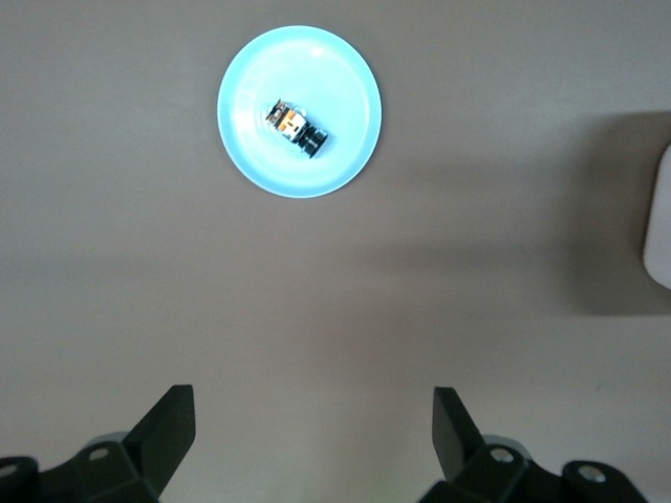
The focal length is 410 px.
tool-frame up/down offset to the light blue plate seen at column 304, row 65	up: 24.9 cm
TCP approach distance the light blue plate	31.2 cm
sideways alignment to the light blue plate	left: 2.9 cm
